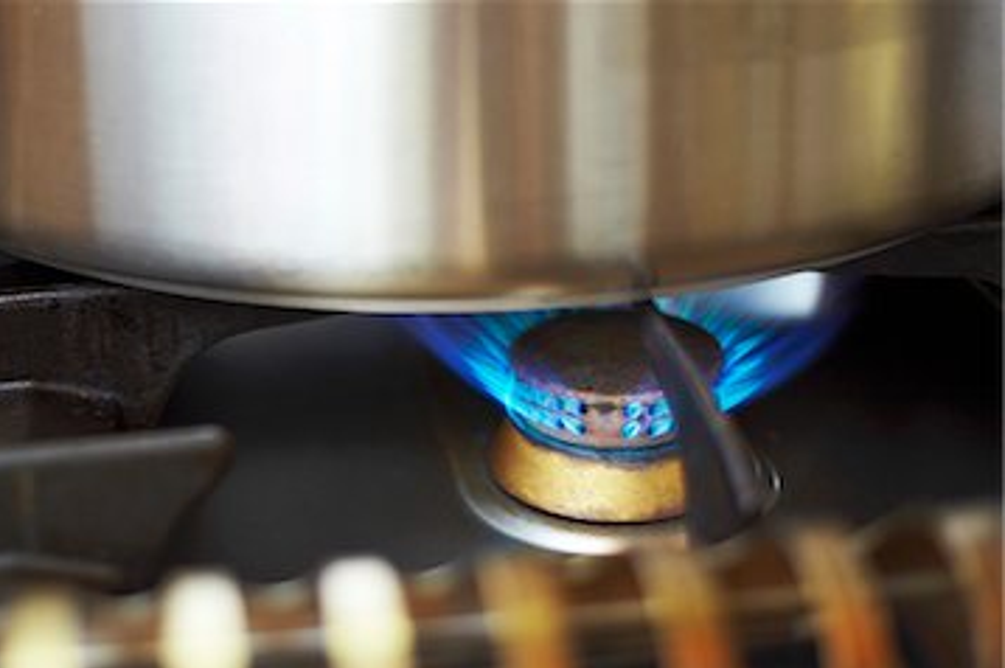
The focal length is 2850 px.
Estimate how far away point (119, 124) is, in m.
0.685
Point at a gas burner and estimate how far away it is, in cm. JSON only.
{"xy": [593, 419], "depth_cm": 73.7}
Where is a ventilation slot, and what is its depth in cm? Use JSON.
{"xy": [616, 646], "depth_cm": 59.5}
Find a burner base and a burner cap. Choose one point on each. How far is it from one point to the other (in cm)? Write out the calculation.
Burner base: at (588, 481), depth ≈ 73.8 cm
Burner cap: at (599, 380), depth ≈ 74.4 cm
Offset in the image plane ≈ 2.6 cm
Depth offset = 74.4 − 73.8 = 0.6 cm
Distance = √(offset in the image plane² + depth offset²) = √(2.6² + 0.6²) = 2.7 cm
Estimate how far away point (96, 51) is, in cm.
68.0
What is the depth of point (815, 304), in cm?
80.8
